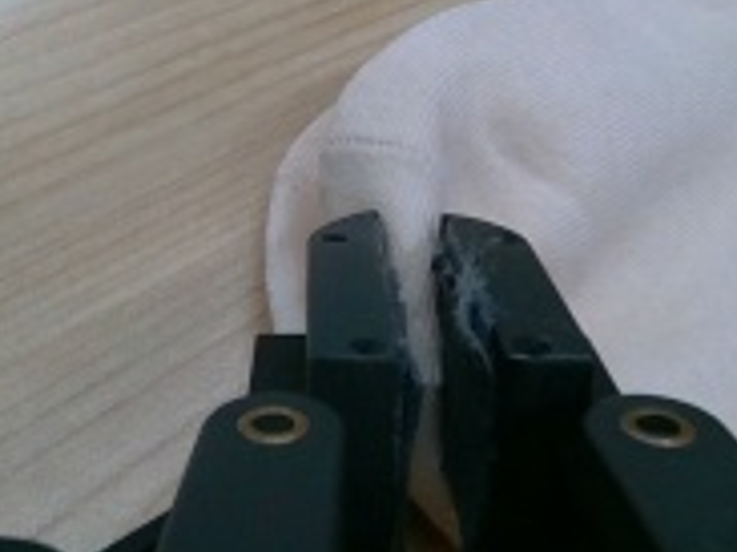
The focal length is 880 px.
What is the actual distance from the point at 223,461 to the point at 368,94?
57mm

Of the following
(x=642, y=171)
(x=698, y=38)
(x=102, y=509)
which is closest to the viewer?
(x=102, y=509)

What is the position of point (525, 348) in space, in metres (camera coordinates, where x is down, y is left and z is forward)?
(0.006, -0.014, 0.078)

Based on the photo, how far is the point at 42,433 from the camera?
103 millimetres

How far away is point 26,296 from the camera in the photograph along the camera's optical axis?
0.112 metres

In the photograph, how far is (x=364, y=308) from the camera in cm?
8.3

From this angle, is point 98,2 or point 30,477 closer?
point 30,477

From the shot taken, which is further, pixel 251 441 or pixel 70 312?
pixel 70 312

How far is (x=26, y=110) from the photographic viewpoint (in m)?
0.127

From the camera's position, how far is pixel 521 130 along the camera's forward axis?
11.7 centimetres

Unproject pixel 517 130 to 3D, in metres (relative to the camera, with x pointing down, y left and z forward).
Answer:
(-0.019, -0.019, 0.117)

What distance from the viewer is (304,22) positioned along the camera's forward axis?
0.490ft

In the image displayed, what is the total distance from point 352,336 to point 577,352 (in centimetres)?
2.0

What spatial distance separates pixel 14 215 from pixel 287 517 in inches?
2.96

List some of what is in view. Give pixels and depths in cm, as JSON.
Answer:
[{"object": "sock", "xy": [714, 139], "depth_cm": 13.6}]

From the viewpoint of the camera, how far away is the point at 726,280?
12.1 cm

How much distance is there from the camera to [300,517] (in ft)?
0.202
